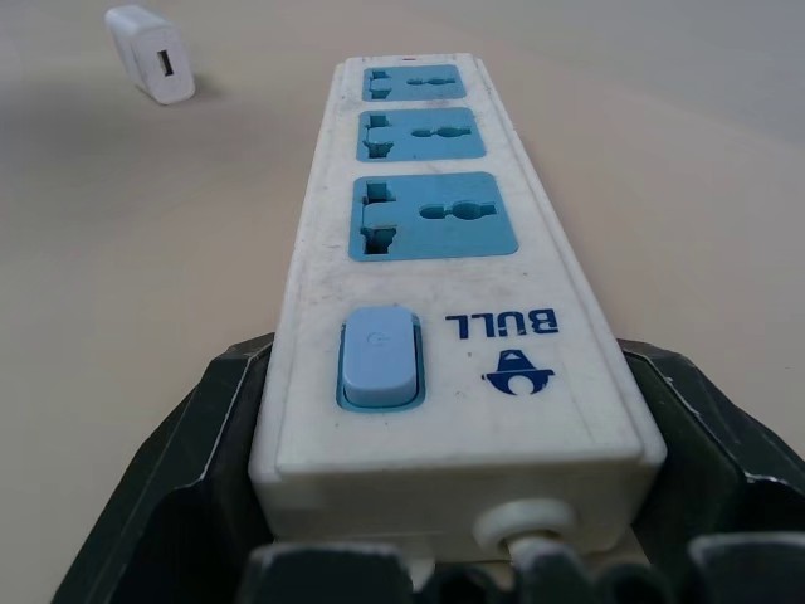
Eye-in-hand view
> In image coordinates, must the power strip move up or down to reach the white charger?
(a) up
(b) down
(a) up
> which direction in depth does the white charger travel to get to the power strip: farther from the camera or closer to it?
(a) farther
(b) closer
(b) closer
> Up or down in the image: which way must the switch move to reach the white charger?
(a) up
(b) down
(a) up
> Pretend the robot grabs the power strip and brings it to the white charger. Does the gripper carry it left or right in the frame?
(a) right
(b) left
(b) left
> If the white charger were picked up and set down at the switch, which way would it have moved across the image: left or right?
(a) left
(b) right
(b) right
